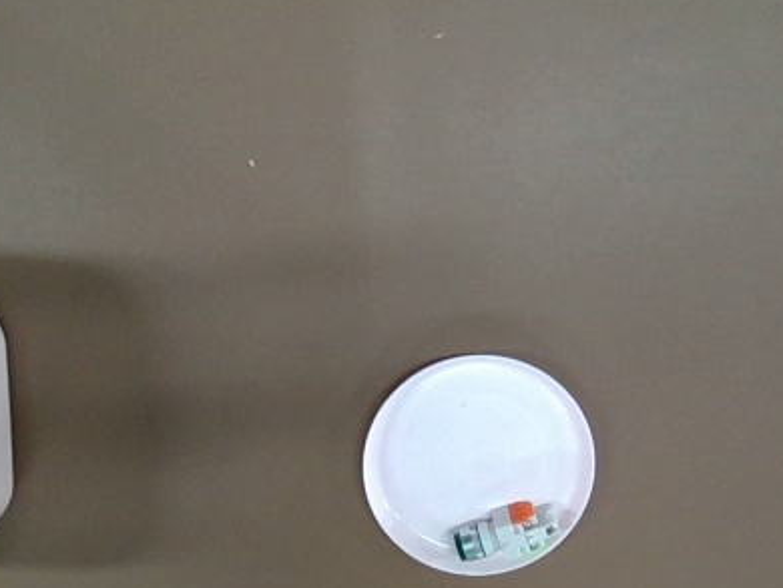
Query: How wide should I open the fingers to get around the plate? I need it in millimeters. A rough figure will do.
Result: Approx. 184 mm.
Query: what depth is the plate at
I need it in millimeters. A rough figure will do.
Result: Approx. 628 mm.
